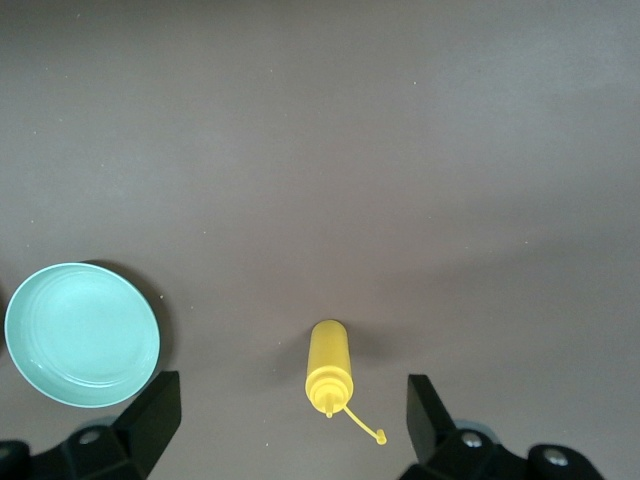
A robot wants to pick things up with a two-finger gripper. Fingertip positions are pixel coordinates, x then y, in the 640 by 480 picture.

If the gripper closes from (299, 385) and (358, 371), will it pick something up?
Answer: Yes

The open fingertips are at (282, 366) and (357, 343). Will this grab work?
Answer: No

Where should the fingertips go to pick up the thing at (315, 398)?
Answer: [[307, 402], [365, 385]]

